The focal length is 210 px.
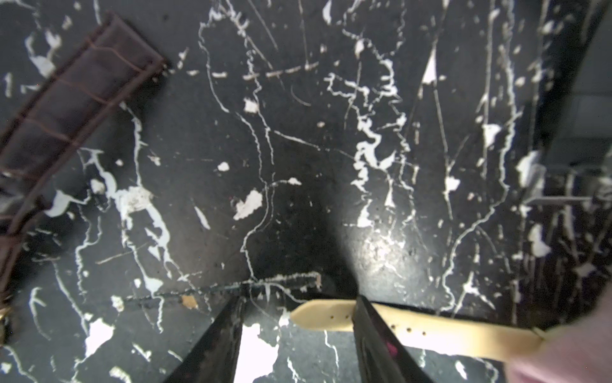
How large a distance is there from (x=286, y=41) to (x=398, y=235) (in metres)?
0.082

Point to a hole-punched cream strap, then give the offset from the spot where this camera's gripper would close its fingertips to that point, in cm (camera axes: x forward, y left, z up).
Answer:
(447, 331), offset (-0.2, -6.3, -0.8)

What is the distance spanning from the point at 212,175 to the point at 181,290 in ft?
0.171

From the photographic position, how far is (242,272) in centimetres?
9.3

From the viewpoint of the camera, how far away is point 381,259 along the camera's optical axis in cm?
9.1

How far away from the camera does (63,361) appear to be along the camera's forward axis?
0.107 meters

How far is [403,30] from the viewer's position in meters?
0.076

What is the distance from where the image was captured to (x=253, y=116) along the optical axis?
0.082 metres

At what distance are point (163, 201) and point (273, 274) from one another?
0.054 meters

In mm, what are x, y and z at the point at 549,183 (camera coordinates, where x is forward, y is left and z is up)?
(83, -96, 2)

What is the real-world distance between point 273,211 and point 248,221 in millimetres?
11

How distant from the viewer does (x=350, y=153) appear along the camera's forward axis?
0.274 feet

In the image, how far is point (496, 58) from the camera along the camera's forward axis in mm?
76

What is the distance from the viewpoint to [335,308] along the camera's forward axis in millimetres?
94

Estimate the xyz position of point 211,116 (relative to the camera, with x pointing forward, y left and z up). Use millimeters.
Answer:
(82, 34, 25)
